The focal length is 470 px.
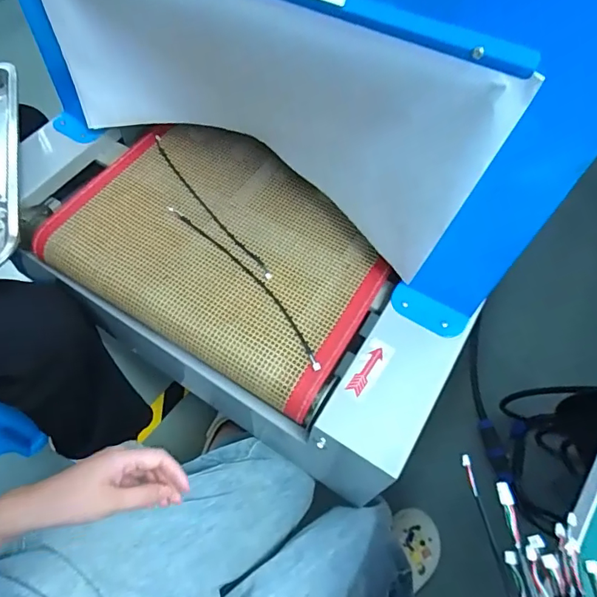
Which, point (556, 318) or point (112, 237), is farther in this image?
point (556, 318)

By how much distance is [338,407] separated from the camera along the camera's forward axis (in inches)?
18.19

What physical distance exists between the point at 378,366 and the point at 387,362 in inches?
0.46

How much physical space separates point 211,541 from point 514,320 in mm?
918

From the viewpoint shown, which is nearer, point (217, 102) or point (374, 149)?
point (374, 149)

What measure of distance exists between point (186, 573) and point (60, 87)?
658 mm

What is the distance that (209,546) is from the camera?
0.503m

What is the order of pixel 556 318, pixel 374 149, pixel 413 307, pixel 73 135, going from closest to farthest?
1. pixel 374 149
2. pixel 413 307
3. pixel 73 135
4. pixel 556 318

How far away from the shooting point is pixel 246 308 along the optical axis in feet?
1.739

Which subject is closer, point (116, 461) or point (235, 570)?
point (116, 461)

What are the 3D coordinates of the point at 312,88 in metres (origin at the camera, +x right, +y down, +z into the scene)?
(0.013, -0.205, 0.457)

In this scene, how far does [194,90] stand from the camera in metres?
0.539

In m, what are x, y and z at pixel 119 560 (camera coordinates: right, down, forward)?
(-0.176, 0.257, 0.458)

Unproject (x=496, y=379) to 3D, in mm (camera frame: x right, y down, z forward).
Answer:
(446, 182, 1135)

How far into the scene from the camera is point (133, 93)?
58.8 centimetres

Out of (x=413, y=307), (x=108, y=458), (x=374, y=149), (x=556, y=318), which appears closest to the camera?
(x=108, y=458)

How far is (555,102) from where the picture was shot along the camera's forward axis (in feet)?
1.042

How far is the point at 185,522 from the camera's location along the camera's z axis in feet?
1.650

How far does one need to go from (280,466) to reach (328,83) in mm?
439

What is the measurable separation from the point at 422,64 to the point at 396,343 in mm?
265

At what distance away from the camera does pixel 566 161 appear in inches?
13.46

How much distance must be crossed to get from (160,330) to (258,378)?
13.1cm

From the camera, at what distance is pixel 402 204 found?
0.491 metres
